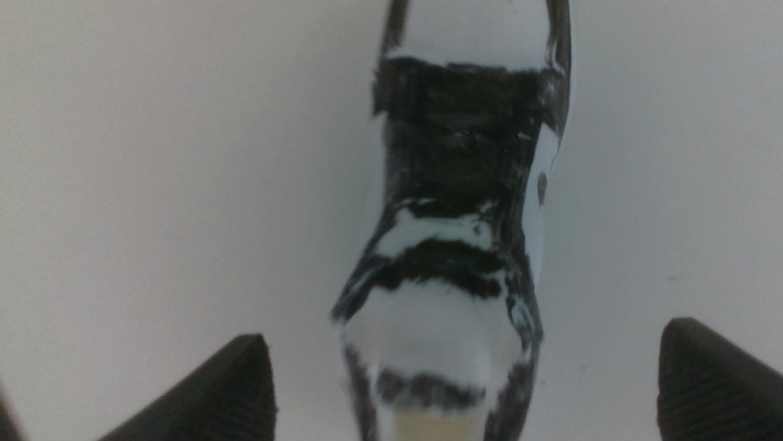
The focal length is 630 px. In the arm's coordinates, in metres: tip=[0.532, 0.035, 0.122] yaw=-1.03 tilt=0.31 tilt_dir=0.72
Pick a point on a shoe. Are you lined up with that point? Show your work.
Shoe: pixel (456, 229)
Spot straight below the gripper: (473, 347)
Gap right in the picture ≈ -0.003 m
Gap up in the picture ≈ 0.025 m
Picture right, in the arm's axes = (cos(yaw), sin(yaw)) = (cos(-1.03), sin(-1.03)) = (0.515, -0.857)
Picture up, in the arm's axes = (-sin(yaw), cos(yaw)) = (0.857, 0.515)
Move = gap right · picture right + gap up · picture up = -0.003 · (0.515, -0.857) + 0.025 · (0.857, 0.515) = (0.020, 0.015) m
Goal = tip + move = (0.532, 0.035) + (0.020, 0.015) = (0.552, 0.050) m
Length of the move = √(0.020² + 0.015²) = 0.025 m
Lined up (within 0.02 m)? 0.025 ≥ 0.02, so no
